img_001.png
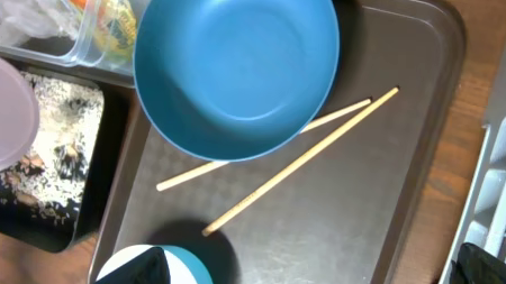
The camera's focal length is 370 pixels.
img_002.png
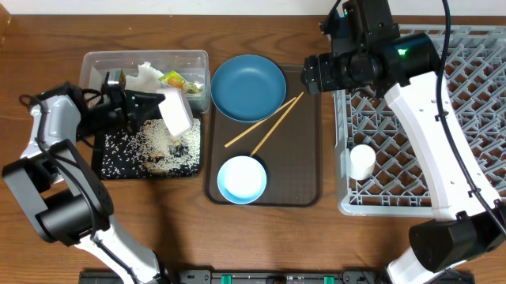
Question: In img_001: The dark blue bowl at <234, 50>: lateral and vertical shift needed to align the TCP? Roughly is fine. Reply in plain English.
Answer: That's 7 cm to the left and 0 cm up.

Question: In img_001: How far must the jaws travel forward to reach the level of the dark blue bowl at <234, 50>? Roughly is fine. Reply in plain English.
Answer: The dark blue bowl at <234, 50>: 31 cm.

